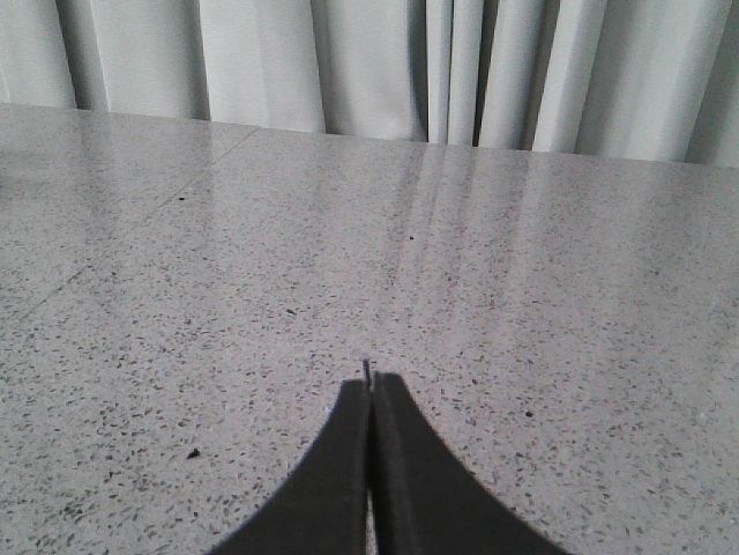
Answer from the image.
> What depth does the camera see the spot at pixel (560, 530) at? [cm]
I'd say 18.7 cm.
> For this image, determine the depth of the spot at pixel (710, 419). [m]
0.239 m.
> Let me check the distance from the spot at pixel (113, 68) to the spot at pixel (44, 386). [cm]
They're about 50.8 cm apart.
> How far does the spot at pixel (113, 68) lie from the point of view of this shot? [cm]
Approximately 63.5 cm.
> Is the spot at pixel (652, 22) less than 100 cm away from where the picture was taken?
yep
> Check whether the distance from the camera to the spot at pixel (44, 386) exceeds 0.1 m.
yep
